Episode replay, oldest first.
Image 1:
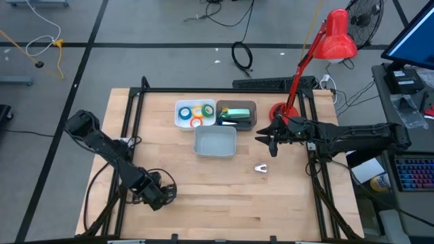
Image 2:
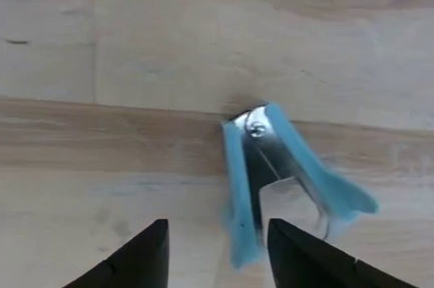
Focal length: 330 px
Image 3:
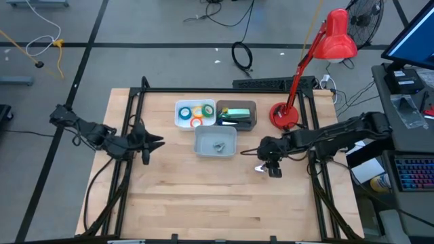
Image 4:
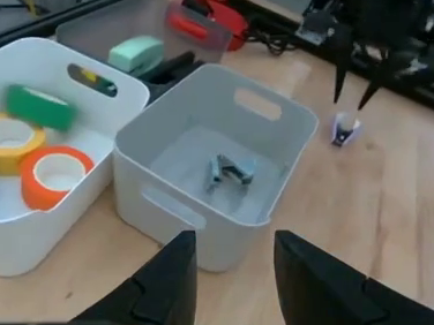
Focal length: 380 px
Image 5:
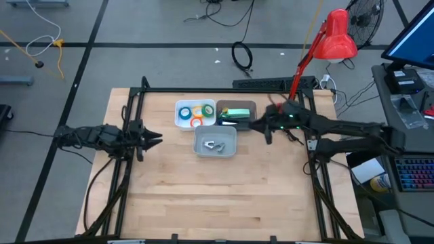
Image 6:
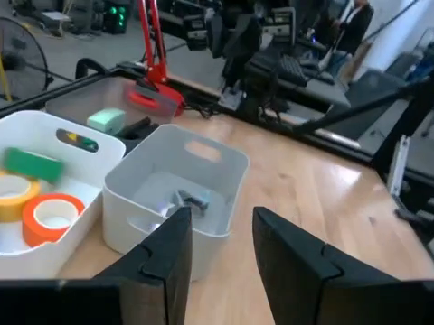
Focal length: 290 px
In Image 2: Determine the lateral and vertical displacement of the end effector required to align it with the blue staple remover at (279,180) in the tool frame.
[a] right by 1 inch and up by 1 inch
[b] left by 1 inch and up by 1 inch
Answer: [a] right by 1 inch and up by 1 inch
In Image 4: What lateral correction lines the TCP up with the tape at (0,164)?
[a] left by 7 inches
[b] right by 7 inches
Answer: [a] left by 7 inches
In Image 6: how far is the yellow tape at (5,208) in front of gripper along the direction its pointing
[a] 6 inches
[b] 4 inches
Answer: [a] 6 inches
